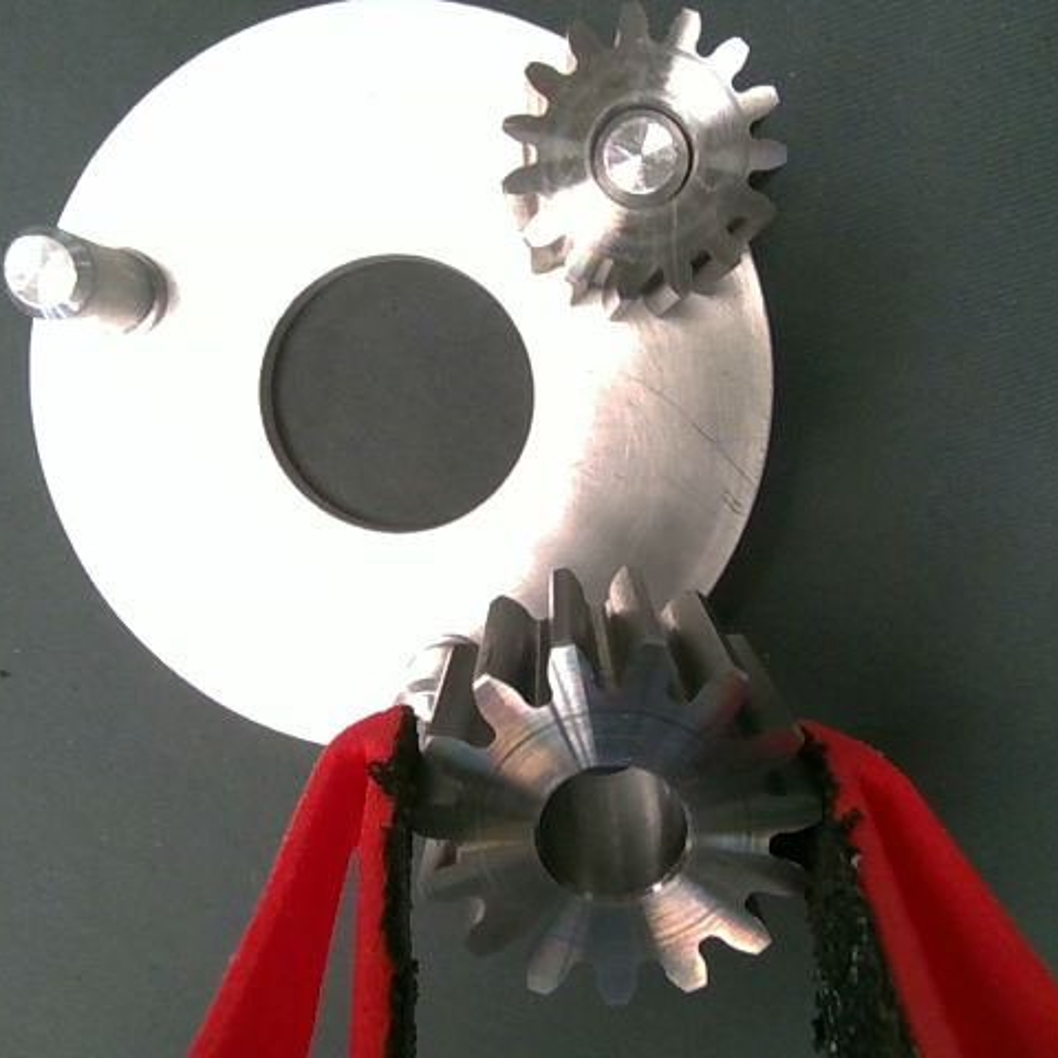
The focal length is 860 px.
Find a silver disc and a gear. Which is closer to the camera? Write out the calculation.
Silver disc: at (331, 137), depth ≈ 14.7 cm
Gear: at (616, 776), depth ≈ 9.0 cm
Depths: 9.0 < 14.7
Closer to the camera: gear
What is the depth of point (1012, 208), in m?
0.154
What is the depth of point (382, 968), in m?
0.070
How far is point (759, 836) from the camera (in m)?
0.084
